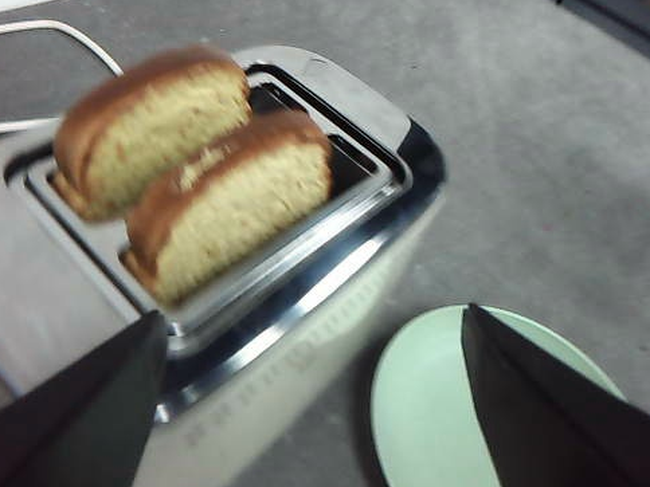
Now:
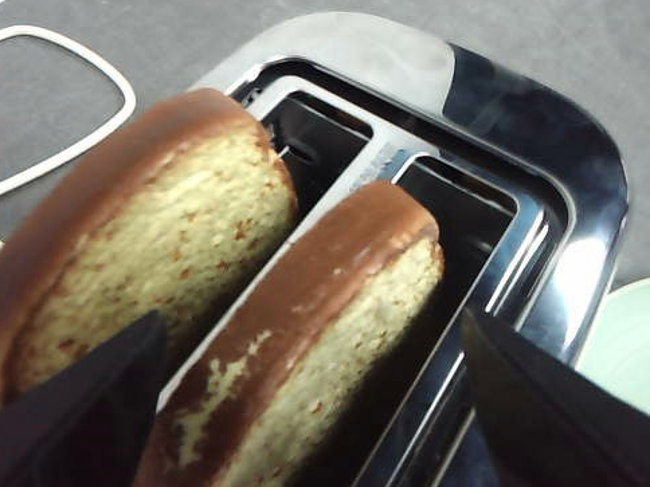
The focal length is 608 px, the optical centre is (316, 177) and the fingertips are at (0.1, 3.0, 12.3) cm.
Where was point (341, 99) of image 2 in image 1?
[294, 93]
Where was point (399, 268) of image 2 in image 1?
[305, 154]
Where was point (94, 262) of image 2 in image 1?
[149, 105]
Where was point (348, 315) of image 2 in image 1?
[274, 159]
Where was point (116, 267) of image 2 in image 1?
[155, 117]
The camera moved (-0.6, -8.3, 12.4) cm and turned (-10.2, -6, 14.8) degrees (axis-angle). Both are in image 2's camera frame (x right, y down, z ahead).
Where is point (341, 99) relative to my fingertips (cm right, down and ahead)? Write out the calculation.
In image 1: (294, 93)
Lens distortion: small
With the camera's turn undone = (294, 93) rotated by (10.2, 6, -14.8) degrees = (322, -20)
Shift in y = -20 - 99 = -119 px
Pixels from centre = -20 - 177 = -197 px
Depth = (focal length * move down - pixels from centre * move ahead) / shift = (608 * (-8.3) - (-197) * 12.4) / (-119) = (-5046.4 - (-2442.8)) / (-119) = -2603.6 / (-119) = 21.9 cm
Right of the camera = (x - centre x) * depth / focal length = (341 - 316) * 21.9 / 608 = 0.9 cm
Down from the camera = (y - centre y) * depth / focal length = (99 - 177) * 21.9 / 608 = -2.8 cm
Offset = (right, down, depth) - fingertips = (0.9, -2.8, 21.9) - (0.1, 3.0, 12.3) = (0.8, -5.8, 9.6) cm
Between the fingers? no
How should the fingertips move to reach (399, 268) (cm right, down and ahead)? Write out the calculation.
In image 1: (305, 154)
Lens distortion: small
With the camera's turn undone = (305, 154) rotated by (10.2, 6, -14.8) degrees = (349, 40)
Shift in y = 40 - 268 = -228 px
Pixels from centre = 40 - 177 = -137 px
Depth = (focal length * move down - pixels from centre * move ahead) / shift = (608 * (-8.3) - (-137) * 12.4) / (-228) = (-5046.4 - (-1698.8)) / (-228) = -3347.6 / (-228) = 14.7 cm
Right of the camera = (x - centre x) * depth / focal length = (399 - 316) * 14.7 / 608 = 2.0 cm
Down from the camera = (y - centre y) * depth / focal length = (268 - 177) * 14.7 / 608 = 2.2 cm
Offset = (right, down, depth) - fingertips = (2.0, 2.2, 14.7) - (0.1, 3.0, 12.3) = (1.9, -0.8, 2.4) cm
Between the fingers? no
